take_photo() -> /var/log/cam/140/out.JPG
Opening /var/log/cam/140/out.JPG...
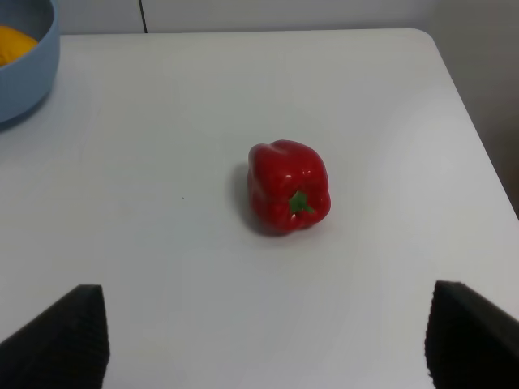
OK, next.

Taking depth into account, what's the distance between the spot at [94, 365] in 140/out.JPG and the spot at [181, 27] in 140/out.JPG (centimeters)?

62.4 cm

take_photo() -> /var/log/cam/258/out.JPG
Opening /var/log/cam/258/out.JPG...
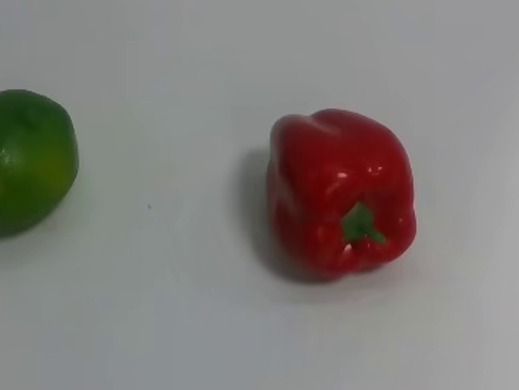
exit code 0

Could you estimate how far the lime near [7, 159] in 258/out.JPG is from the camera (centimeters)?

44.0 cm

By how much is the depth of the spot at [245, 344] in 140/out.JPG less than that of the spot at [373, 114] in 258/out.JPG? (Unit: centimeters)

15.1 cm

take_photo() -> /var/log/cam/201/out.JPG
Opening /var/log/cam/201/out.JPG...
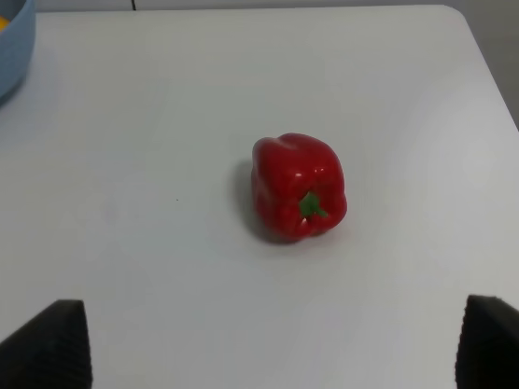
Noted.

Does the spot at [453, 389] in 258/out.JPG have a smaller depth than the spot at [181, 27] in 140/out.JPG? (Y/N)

Y

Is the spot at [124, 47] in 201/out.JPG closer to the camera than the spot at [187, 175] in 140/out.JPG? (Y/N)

N

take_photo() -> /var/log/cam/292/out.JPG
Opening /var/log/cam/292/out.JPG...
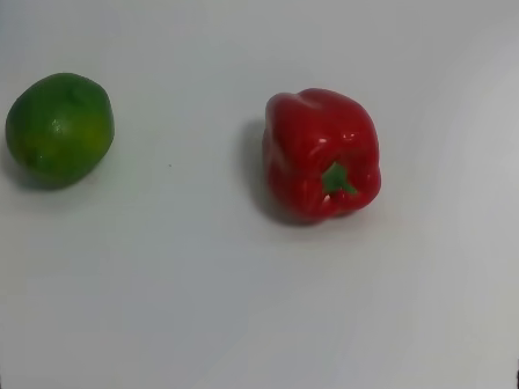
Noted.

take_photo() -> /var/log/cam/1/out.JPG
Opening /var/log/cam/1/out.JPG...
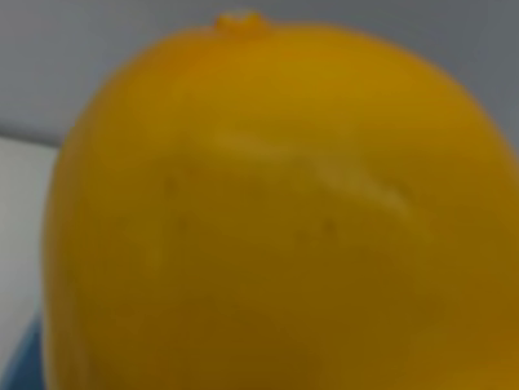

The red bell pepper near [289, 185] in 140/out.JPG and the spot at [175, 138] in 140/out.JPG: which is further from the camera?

the spot at [175, 138] in 140/out.JPG

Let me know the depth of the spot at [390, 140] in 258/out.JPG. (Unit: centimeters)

44.7 cm

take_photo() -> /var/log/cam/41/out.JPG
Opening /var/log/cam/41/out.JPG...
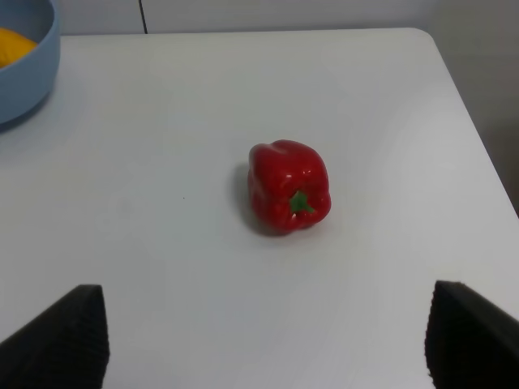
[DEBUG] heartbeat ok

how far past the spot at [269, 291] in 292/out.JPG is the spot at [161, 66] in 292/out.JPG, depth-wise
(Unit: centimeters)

12.4 cm

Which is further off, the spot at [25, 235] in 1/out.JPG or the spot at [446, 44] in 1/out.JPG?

the spot at [25, 235] in 1/out.JPG

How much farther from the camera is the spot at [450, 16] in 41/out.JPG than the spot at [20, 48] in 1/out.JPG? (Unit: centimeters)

38.2 cm

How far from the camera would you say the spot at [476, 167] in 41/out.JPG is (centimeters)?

51.8 cm

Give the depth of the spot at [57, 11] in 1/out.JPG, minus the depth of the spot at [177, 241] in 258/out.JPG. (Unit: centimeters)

-20.1 cm

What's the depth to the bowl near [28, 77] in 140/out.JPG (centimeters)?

49.3 cm

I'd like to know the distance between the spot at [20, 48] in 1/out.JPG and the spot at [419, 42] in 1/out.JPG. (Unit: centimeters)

15.7 cm

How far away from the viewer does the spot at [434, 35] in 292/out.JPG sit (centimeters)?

58.5 cm

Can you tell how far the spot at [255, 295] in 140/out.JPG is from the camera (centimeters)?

42.4 cm

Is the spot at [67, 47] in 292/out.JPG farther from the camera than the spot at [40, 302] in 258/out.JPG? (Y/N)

Y

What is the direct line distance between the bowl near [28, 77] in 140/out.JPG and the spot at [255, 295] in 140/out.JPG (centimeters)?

31.4 cm

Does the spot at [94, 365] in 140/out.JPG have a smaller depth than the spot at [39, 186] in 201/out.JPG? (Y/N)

Y

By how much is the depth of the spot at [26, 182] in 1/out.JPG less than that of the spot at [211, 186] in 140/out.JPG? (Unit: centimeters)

12.5 cm

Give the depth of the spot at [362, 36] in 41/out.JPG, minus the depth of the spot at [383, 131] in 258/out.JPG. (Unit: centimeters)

22.4 cm

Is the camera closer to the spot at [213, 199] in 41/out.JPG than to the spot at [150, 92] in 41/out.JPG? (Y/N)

Y

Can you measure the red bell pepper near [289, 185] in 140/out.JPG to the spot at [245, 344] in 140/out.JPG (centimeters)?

14.0 cm

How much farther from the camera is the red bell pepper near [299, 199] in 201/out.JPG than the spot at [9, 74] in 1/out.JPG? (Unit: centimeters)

10.7 cm

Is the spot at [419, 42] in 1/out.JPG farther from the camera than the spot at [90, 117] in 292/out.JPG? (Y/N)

N

